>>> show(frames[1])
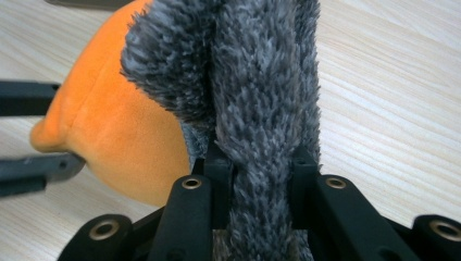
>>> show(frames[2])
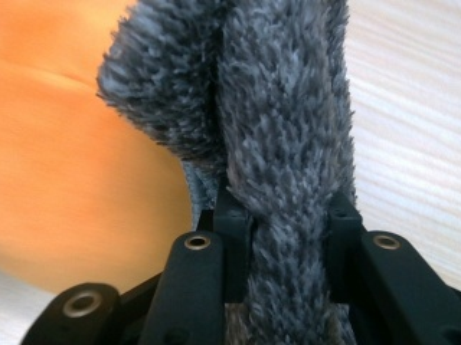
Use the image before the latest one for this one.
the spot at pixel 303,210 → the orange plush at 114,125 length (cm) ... 7.8
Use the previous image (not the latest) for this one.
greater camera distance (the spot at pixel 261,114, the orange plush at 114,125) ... orange plush at 114,125
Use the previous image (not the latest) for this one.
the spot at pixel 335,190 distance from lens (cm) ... 6.8
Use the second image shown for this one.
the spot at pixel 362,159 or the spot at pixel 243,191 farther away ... spot at pixel 362,159
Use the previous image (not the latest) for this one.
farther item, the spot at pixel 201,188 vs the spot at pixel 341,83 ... spot at pixel 341,83
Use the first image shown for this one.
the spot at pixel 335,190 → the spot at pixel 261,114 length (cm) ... 3.1
